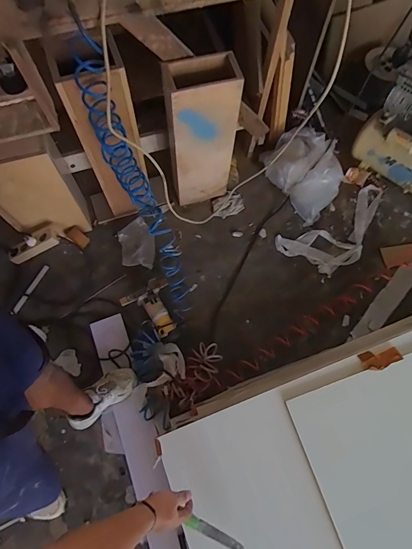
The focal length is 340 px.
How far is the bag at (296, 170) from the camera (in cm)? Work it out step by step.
Opposite edges: (282, 134), (334, 199)
True size ~ 36.8 cm
Size in pixels = sqrt((334 - 282)**2 + (199 - 134)**2) = 83 px
Distance = focal length * true size / size in pixels = 340 * 36.8 / 83 = 150.7 cm
